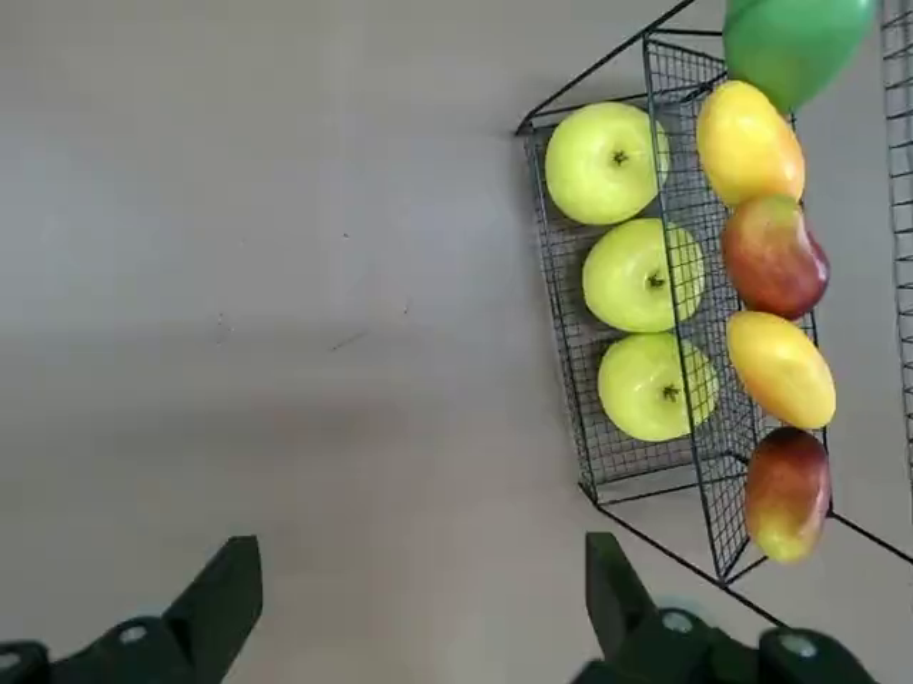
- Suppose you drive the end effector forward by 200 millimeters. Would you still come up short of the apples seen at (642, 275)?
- Yes
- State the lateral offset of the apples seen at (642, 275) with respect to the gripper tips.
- Close to 0.176 meters to the right.
